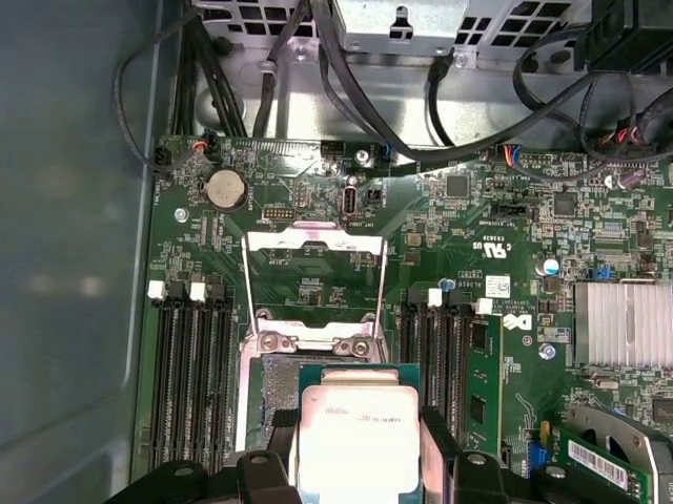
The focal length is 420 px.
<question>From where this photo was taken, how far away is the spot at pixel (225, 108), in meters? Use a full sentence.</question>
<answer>The depth of the spot at pixel (225, 108) is 0.237 m.</answer>
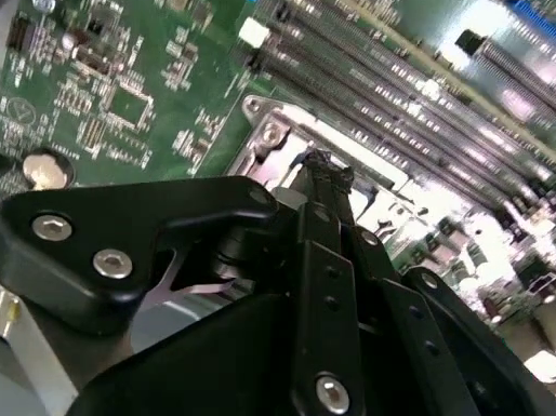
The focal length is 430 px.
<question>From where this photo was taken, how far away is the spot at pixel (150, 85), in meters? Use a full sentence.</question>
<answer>The depth of the spot at pixel (150, 85) is 0.180 m.</answer>
